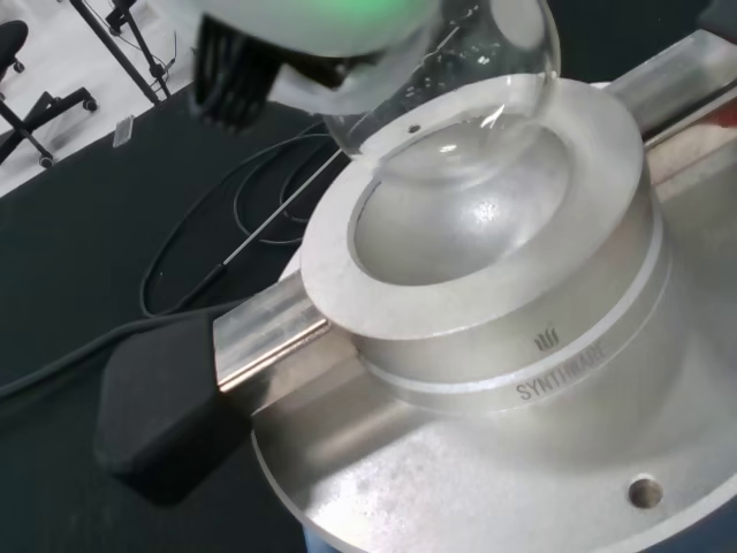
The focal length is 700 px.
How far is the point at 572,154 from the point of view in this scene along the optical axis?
0.470 feet

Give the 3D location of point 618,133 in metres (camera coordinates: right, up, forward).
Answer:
(0.049, 0.029, 0.141)

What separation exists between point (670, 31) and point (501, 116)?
11.31 inches

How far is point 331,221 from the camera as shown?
170 mm

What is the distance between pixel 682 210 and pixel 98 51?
4201 millimetres

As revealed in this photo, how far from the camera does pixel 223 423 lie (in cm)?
15.7

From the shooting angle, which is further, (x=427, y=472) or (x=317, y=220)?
(x=317, y=220)

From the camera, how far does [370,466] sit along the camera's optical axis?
151 mm

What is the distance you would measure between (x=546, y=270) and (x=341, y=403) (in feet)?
0.207

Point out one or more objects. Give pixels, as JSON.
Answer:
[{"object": "round-bottom flask", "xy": [445, 85]}]

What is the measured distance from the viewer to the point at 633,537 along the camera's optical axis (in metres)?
0.117

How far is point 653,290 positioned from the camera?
142mm

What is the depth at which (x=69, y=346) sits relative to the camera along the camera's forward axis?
449 mm

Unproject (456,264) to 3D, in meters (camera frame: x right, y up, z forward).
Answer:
(0.019, 0.003, 0.157)

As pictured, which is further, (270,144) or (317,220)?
(270,144)

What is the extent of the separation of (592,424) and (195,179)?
0.440 meters

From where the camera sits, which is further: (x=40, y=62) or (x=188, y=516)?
(x=40, y=62)

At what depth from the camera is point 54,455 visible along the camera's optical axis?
380 millimetres
